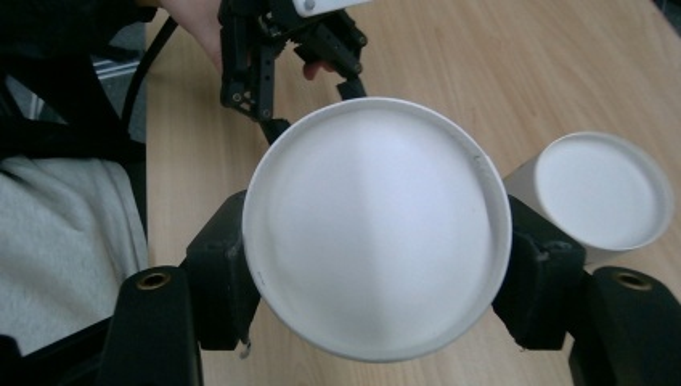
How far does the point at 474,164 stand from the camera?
7.9 cm

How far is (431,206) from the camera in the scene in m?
0.079

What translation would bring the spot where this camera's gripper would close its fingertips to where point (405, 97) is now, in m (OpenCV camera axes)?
(0.062, -0.109, 0.265)

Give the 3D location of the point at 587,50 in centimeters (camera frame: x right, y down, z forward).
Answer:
(27.6, -15.8, 38.6)

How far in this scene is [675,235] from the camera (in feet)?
1.008

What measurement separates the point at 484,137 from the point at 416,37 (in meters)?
0.147

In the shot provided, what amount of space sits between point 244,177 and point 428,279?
302mm

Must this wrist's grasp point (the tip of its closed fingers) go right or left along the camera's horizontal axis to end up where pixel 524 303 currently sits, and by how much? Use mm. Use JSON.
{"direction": "right", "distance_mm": 31}

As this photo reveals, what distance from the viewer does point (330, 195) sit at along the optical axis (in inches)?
3.17

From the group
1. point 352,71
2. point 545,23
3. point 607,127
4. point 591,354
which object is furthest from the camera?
point 545,23

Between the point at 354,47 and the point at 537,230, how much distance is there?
0.232 metres

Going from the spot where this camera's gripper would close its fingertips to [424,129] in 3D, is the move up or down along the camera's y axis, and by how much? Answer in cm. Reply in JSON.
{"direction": "up", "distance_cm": 2.1}

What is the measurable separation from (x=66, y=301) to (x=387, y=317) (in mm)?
320

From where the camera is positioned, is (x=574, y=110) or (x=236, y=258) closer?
(x=236, y=258)

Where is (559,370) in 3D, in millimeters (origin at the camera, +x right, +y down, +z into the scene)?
(174, 141, 275)

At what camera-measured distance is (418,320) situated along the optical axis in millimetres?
74

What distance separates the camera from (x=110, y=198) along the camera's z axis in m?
0.369

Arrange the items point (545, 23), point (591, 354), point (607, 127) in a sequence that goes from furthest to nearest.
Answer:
point (545, 23) → point (607, 127) → point (591, 354)

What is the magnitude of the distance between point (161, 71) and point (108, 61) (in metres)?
0.998

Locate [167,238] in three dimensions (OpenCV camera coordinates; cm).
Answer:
(-16.6, 4.4, 33.5)

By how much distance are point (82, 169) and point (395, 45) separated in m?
0.376

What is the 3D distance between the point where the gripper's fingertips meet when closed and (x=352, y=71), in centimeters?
18.8

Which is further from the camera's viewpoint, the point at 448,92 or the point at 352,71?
the point at 448,92

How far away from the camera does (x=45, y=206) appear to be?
1.008ft

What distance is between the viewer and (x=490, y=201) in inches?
3.06

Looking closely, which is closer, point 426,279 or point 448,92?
point 426,279

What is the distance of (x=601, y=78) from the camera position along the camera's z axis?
1.220 feet
